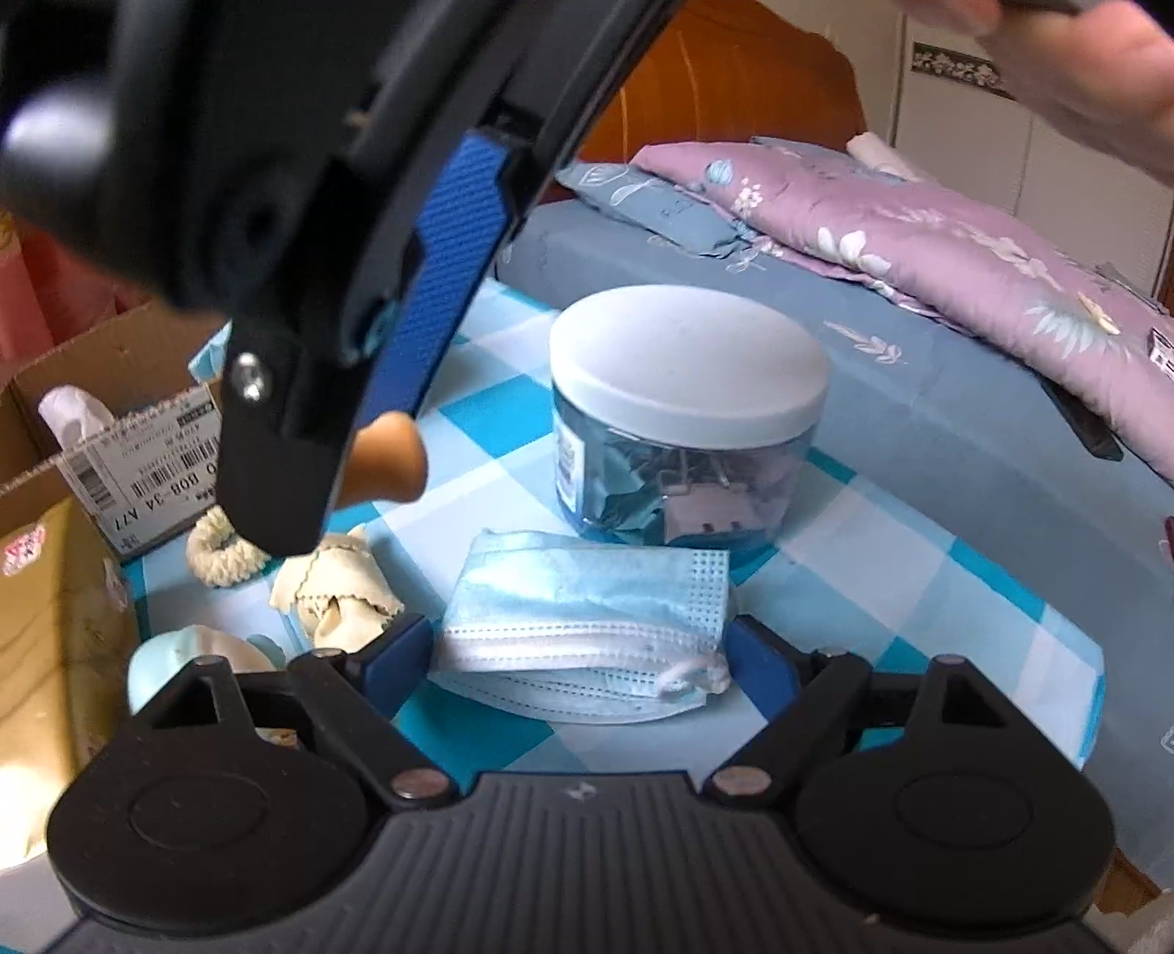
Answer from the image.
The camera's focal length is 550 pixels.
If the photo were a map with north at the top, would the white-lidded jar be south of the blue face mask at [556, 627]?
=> no
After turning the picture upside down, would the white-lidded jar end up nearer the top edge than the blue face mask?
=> no
